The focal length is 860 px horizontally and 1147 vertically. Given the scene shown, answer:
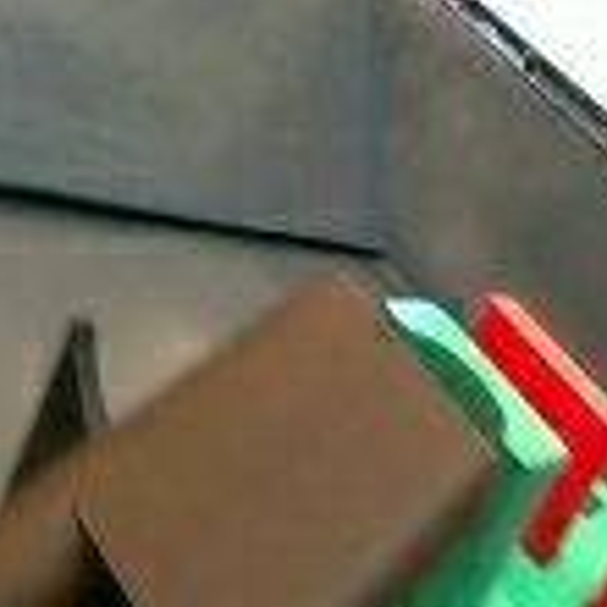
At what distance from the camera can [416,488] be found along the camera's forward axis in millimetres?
186

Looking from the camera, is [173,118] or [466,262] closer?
[173,118]

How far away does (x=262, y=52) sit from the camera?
558 millimetres

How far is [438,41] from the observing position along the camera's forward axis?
659 millimetres

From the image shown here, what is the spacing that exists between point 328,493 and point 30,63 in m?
0.29

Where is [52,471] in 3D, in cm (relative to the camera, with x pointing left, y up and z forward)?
(5.0, -2.6, 18.8)

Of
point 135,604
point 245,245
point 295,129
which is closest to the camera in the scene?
point 135,604

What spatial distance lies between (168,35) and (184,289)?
0.12m

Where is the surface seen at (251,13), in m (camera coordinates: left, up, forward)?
(0.032, 0.138, 0.554)

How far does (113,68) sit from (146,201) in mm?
53

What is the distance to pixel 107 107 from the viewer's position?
1.480 feet

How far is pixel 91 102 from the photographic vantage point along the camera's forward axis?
444 mm

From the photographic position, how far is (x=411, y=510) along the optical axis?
183 mm

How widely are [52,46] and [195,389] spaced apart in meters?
0.27

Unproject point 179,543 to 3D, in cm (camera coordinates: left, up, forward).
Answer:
(2.4, -3.5, 17.6)

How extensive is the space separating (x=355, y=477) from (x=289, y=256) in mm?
372

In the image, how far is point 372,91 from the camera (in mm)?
665

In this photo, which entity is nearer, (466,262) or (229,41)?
(229,41)

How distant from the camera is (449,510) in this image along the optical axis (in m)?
0.19

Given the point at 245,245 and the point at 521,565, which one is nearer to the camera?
the point at 521,565

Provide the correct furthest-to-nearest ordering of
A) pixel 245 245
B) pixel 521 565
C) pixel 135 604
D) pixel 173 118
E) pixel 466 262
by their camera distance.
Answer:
pixel 466 262 > pixel 245 245 > pixel 173 118 > pixel 521 565 > pixel 135 604

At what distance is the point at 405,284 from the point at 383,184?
0.203 ft

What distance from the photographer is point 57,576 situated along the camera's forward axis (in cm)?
17.6
